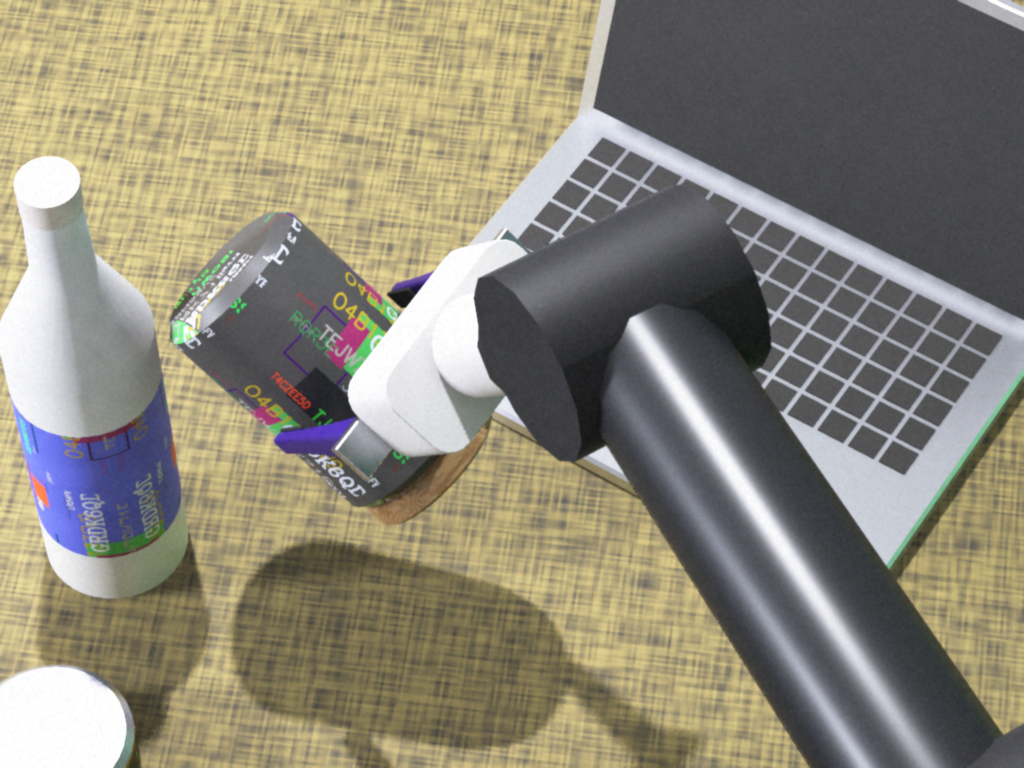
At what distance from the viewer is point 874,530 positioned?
5.511 ft

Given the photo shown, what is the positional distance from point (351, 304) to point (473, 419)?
142mm

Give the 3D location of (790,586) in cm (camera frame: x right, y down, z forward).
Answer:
(10.0, 7.3, 113.8)

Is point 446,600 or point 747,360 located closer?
point 747,360

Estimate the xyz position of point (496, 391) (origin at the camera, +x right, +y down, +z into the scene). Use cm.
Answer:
(-0.7, 0.3, 136.3)

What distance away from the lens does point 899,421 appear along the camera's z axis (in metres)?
1.720

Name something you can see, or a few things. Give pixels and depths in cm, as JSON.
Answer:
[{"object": "bottle", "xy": [89, 400], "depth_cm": 152.7}]

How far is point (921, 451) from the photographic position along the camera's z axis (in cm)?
170.9

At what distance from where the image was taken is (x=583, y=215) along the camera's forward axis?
5.925 feet

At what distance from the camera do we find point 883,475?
1700 millimetres

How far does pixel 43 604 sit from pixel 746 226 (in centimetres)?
45.2

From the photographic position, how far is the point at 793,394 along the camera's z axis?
1.731 metres

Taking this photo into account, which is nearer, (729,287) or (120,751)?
(729,287)

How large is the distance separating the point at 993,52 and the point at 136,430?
19.53 inches

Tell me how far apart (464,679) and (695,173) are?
0.355m

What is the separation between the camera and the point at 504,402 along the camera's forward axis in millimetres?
1730

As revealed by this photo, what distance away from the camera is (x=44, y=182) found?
4.755 feet

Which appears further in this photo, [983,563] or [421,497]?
[983,563]
